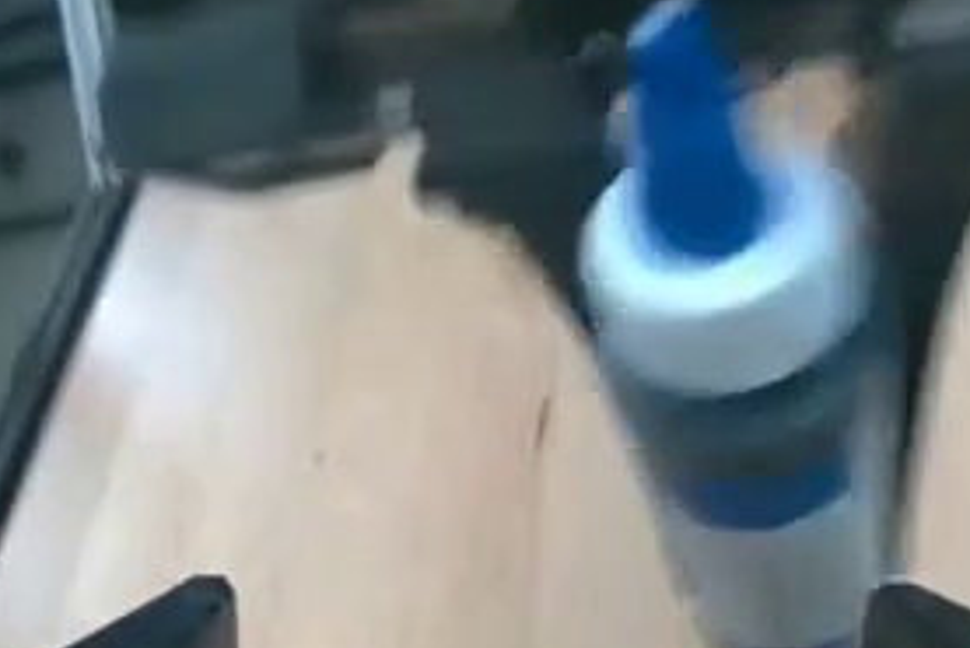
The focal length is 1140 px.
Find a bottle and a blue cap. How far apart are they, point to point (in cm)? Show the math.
Bottle: pixel (726, 253), depth ≈ 12.1 cm
Blue cap: pixel (695, 169), depth ≈ 11.6 cm
Difference across the image ≈ 0.9 cm
Depth difference = 12.1 - 11.6 = 0.5 cm
Straight-line distance = √(difference across the image² + depth difference²) = √(0.9² + 0.5²) = 1.0 cm
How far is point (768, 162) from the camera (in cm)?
12.0
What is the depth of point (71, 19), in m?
0.603
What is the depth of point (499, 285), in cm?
46.8
